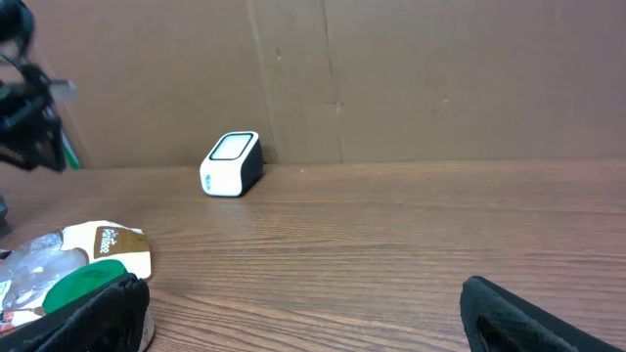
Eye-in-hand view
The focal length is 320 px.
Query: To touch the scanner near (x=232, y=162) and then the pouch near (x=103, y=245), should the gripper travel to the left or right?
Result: left
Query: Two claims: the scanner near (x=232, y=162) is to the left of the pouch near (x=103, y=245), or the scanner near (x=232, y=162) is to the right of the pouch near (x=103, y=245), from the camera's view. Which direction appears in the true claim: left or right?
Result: right
